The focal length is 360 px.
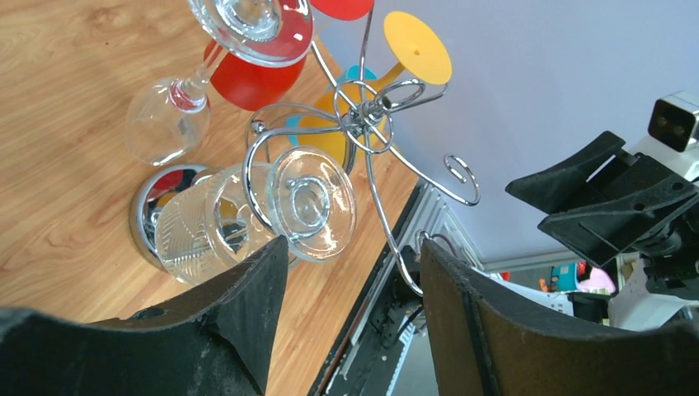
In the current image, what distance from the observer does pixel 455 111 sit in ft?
2.485

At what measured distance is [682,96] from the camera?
31.2cm

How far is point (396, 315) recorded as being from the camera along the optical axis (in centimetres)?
67.5

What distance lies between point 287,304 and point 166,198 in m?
0.225

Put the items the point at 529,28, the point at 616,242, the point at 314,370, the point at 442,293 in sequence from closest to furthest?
the point at 442,293 < the point at 616,242 < the point at 314,370 < the point at 529,28

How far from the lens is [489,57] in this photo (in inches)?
26.04

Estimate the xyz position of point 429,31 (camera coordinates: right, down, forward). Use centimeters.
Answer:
(6.8, -15.8, 33.0)

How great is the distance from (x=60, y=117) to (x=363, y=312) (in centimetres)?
51.2

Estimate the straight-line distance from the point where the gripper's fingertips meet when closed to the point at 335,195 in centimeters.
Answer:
3.7

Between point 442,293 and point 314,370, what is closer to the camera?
point 442,293

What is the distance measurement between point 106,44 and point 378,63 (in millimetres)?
490

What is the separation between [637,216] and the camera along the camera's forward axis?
30.2cm

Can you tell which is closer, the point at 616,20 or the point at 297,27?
the point at 297,27

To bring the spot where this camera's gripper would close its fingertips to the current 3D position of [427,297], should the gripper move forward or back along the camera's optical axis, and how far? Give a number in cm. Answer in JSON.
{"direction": "back", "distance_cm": 2.0}

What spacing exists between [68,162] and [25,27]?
15.9cm

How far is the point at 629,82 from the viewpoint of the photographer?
0.589m

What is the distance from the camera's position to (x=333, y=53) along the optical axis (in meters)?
0.777

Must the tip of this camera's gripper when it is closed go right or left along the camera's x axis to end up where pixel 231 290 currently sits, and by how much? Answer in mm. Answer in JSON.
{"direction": "left", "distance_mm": 29}

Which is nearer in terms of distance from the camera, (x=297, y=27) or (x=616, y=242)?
(x=297, y=27)

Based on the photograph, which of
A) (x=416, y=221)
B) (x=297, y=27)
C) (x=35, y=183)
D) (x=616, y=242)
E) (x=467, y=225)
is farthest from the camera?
(x=467, y=225)

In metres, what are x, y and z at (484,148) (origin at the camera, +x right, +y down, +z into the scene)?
(0.281, -0.115, 0.780)

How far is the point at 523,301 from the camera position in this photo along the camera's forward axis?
0.079 meters

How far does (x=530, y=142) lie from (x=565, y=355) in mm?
769

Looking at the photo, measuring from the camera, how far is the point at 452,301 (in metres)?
0.096

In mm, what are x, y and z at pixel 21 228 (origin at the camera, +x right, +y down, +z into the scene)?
(-331, 27, 348)

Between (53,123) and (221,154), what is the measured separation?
7.49 inches

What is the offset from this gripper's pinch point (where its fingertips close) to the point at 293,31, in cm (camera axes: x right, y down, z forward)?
(-3.2, -10.8, 4.0)
